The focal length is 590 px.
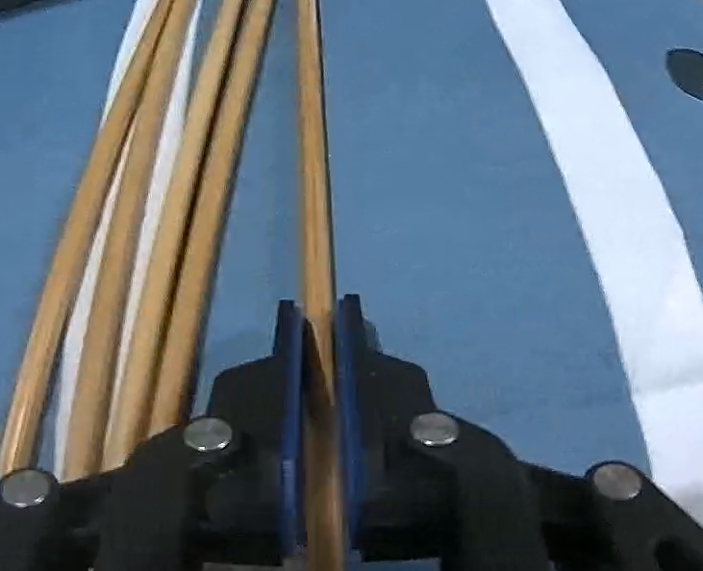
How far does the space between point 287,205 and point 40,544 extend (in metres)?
0.108

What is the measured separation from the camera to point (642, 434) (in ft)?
0.387

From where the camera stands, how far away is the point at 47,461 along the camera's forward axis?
0.122 meters

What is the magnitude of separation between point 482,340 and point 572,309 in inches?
0.92

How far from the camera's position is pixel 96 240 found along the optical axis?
0.492ft

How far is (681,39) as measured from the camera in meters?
0.174

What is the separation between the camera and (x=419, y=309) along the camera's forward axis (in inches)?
5.36

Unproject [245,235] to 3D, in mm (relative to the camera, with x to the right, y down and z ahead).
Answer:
(-27, -12, 148)

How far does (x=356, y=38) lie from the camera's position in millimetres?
180

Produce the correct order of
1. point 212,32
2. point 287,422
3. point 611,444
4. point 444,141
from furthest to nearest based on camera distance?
point 212,32, point 444,141, point 611,444, point 287,422

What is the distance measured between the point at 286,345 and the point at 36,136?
126 mm

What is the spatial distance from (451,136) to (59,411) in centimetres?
12.6

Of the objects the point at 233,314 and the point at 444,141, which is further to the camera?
the point at 444,141

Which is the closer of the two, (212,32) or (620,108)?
(620,108)

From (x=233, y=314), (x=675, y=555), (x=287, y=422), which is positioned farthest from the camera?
(x=233, y=314)

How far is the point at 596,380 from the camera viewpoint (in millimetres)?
125

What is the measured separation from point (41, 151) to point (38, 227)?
0.030m

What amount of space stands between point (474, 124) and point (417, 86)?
2.2 centimetres

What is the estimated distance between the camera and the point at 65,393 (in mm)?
130

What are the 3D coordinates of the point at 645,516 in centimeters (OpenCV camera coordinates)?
(3.7, 3.1, 6.5)

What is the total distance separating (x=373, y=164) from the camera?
6.14 inches

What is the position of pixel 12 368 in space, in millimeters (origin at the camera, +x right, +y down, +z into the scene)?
(-85, 25, 133)

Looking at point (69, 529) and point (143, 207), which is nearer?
point (69, 529)
